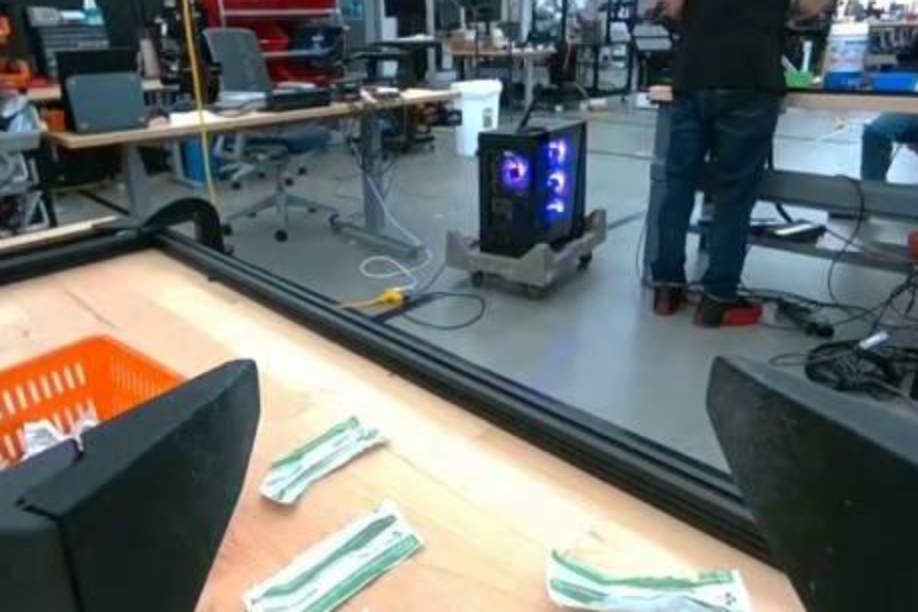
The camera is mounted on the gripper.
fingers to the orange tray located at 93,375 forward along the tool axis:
26.0cm
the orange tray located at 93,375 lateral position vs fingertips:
21.5cm to the left
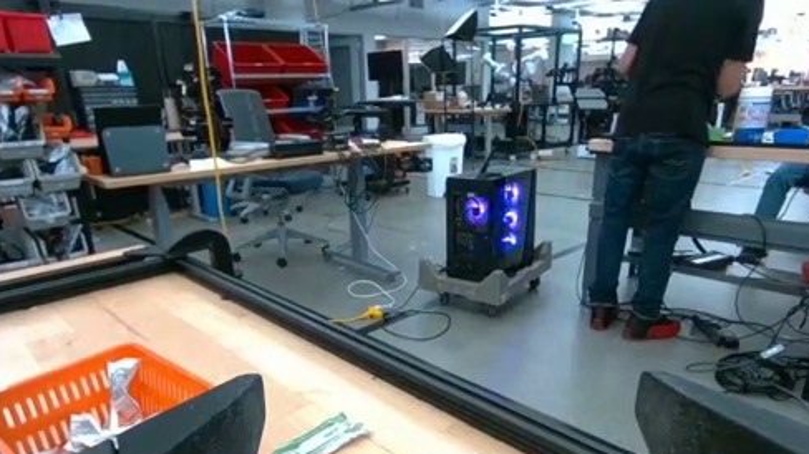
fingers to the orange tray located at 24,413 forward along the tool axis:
21.3cm
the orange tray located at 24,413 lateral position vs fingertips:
26.4cm to the left
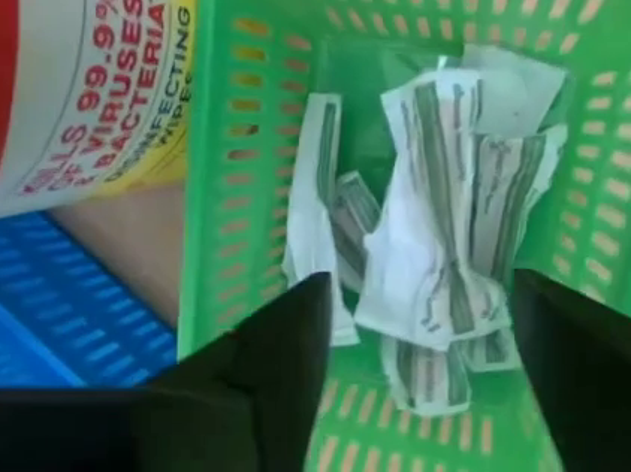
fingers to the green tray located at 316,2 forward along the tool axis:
5.7cm
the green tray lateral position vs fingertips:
2.7cm to the left
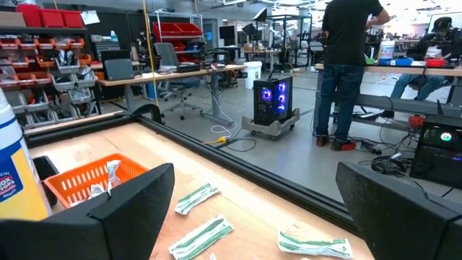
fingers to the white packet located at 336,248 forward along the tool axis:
10.3cm
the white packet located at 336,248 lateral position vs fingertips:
10.8cm to the right
